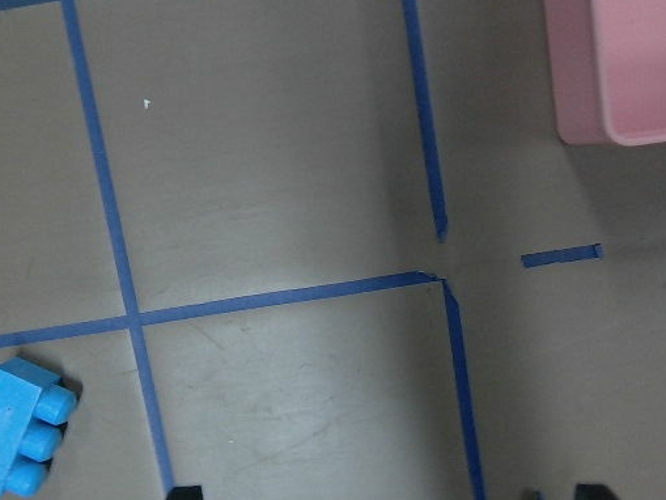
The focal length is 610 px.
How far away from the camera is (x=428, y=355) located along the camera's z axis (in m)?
0.460

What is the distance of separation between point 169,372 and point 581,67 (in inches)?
14.10

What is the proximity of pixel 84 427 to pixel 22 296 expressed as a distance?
11.1 cm

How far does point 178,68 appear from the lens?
44.6cm

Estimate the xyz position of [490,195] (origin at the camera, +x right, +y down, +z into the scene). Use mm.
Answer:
(116, -40, 448)

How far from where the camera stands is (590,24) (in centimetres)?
34.6

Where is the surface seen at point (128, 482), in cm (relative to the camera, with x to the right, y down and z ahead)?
(-16.1, 18.3, 47.5)

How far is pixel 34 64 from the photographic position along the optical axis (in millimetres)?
448

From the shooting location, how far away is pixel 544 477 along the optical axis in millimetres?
465

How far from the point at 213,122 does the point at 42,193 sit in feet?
0.453

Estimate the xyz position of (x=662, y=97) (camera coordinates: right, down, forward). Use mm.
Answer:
(237, -110, 435)

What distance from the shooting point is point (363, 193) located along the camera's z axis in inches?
17.74

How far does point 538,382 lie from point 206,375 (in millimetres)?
256

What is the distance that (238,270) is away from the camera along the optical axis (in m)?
0.458

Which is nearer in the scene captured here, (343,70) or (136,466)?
(343,70)

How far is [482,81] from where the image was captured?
1.449ft

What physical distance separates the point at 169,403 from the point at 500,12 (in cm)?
38.0

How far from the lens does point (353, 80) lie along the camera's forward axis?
44.4 cm

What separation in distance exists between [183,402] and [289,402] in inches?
3.23

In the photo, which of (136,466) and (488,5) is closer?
(488,5)
